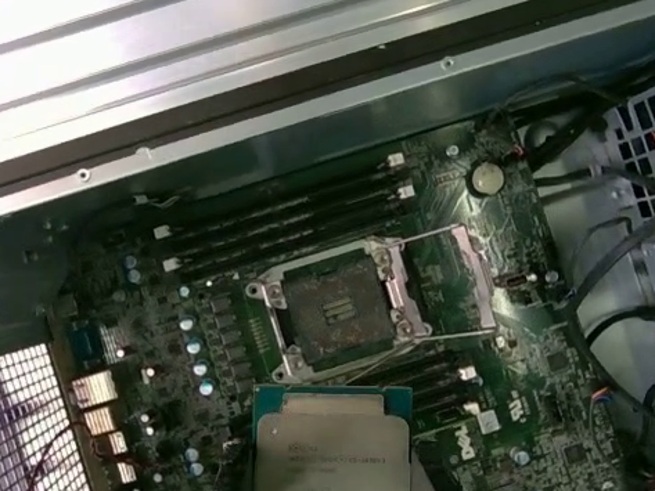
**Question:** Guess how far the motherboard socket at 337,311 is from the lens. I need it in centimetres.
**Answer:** 34.2

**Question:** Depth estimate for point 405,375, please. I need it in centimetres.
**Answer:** 34.2

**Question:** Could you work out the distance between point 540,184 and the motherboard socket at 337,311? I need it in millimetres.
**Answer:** 160

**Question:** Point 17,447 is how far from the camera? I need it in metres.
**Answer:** 0.238

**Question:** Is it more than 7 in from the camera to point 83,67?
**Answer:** yes

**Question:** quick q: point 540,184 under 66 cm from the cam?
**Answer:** yes

